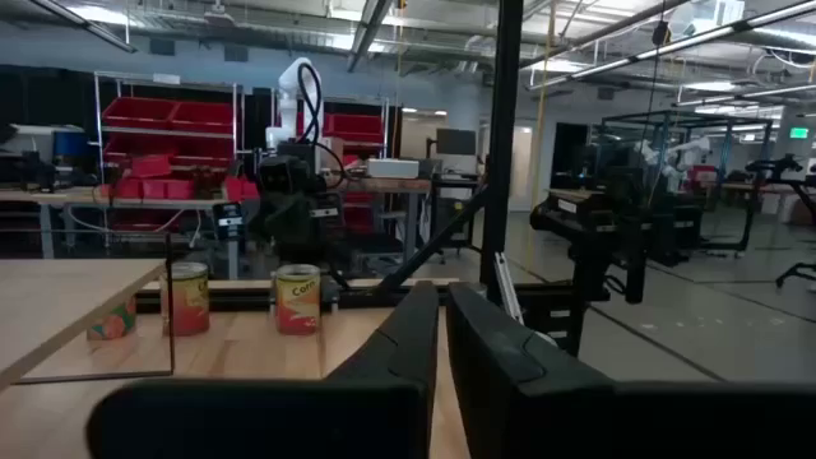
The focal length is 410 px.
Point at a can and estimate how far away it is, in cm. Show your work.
Pixel: (296, 281)
Edges: (296, 264), (296, 333)
Size in the image = 333 − 264 = 69 px
Real size ≈ 10.9 cm
Depth = focal length × real size / size in the image = 410 × 10.9 / 69 = 64.8 cm
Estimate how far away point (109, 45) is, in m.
4.940
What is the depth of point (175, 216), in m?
3.264
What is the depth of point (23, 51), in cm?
466.1
